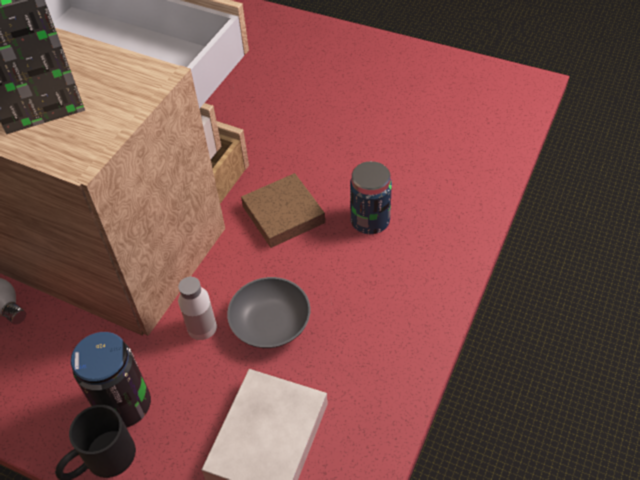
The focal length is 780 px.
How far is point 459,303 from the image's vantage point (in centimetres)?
118.3

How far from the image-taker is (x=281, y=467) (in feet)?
3.282

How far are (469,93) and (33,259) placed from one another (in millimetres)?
829

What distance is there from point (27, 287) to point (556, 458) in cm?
111.6

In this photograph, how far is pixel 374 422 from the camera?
1.070 metres

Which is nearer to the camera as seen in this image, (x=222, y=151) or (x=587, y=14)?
(x=222, y=151)

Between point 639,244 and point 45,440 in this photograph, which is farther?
point 639,244

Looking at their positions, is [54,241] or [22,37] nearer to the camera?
[22,37]

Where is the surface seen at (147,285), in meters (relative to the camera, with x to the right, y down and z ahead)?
(-0.246, 0.065, 1.117)

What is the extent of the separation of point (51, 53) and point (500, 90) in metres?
0.863

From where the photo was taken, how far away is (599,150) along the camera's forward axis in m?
2.197

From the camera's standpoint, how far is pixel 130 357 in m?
1.008

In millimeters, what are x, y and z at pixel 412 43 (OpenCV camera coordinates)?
(185, -393, 1568)

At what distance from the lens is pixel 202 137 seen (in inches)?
44.08

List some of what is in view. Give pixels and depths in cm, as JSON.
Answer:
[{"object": "bulb", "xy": [10, 304], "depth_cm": 116.7}]

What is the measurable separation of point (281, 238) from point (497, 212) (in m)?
0.358

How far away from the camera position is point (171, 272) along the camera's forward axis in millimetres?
1171

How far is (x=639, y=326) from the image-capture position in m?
1.842
